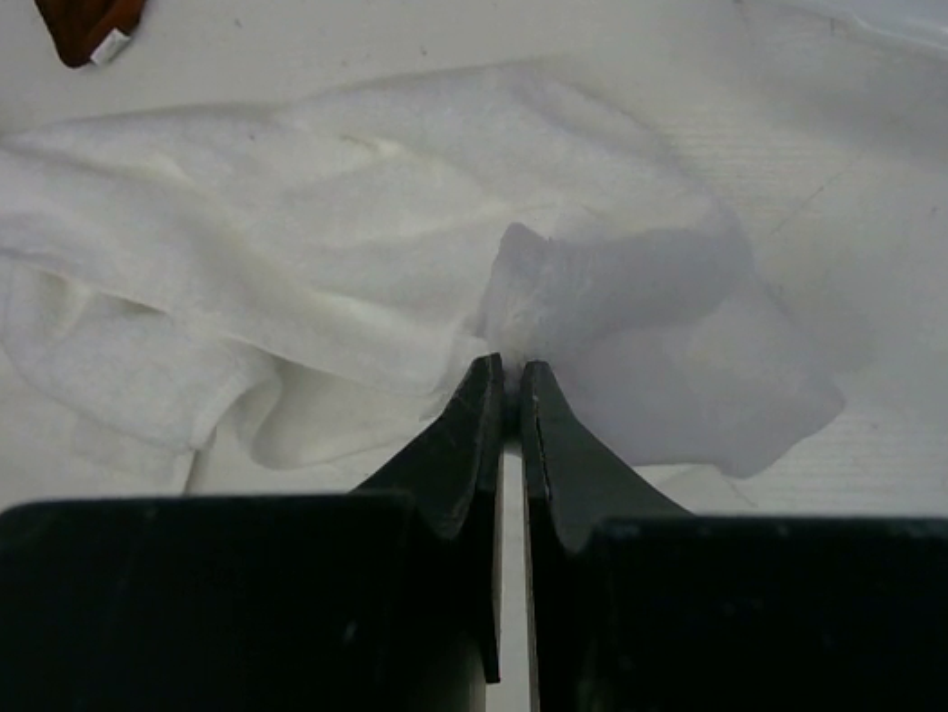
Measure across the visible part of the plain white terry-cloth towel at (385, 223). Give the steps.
True size ≈ 18.4 cm
Opposite edges: (381, 440), (388, 82)
Size in the image = √((388 - 381)² + (440 - 82)²) = 358 px
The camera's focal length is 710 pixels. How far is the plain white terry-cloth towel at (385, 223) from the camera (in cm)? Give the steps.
Distance from the camera = focal length · true size / size in the image = 710 · 18.4 / 358 = 36.5 cm
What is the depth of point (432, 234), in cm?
33.8
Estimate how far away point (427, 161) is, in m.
0.341
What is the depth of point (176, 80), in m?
0.389
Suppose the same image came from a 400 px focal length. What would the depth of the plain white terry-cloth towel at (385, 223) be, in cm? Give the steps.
Distance from the camera = focal length · true size / size in the image = 400 · 18.4 / 358 = 20.6 cm
